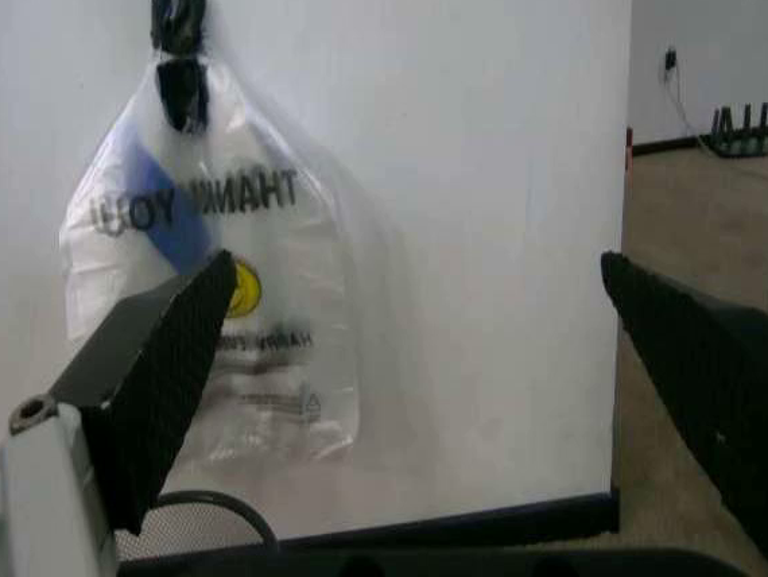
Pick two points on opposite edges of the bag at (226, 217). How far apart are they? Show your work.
Real size: about 30.0 cm
Endpoints: (60, 233), (337, 208)
Size in pixels = sqrt((337 - 60)^2 + (233 - 208)^2) = 278 px
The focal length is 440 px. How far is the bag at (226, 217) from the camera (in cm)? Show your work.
Depth = focal length * real size / size in pixels = 440 * 30.0 / 278 = 47.5 cm
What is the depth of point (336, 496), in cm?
60.8
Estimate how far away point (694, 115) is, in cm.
237.5
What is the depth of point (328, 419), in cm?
52.7
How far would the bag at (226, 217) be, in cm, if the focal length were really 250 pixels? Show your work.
Depth = focal length * real size / size in pixels = 250 * 30.0 / 278 = 27.0 cm
